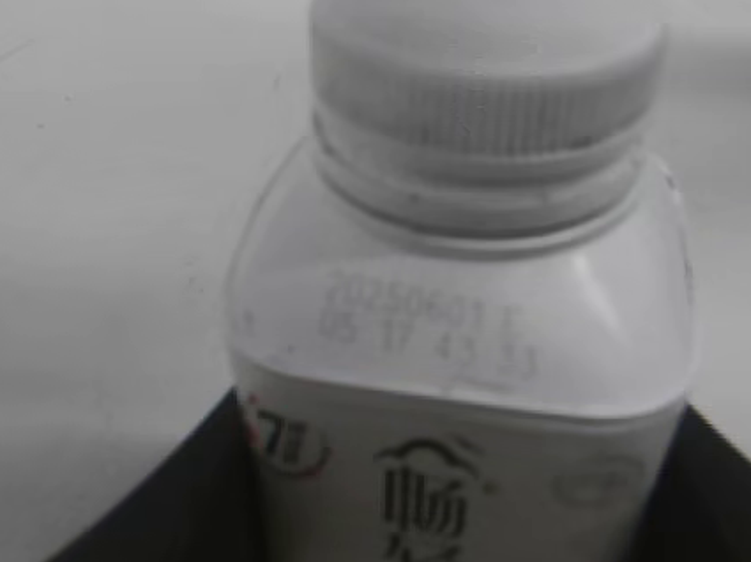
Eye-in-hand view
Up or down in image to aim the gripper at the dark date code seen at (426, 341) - up
